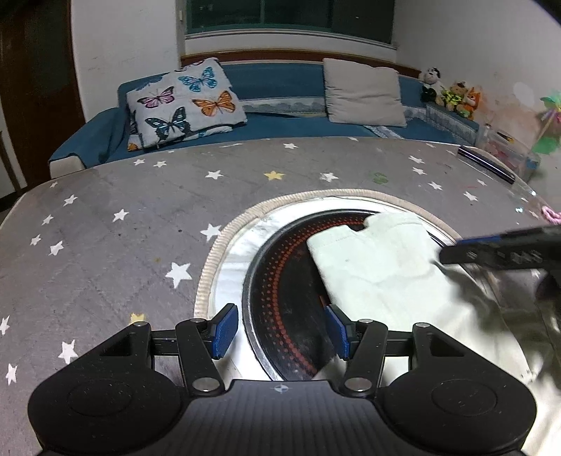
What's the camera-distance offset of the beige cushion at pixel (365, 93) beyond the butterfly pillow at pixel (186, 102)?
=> 0.282 metres
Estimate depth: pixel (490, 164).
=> 0.448 metres
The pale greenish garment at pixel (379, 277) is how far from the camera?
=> 0.211 metres
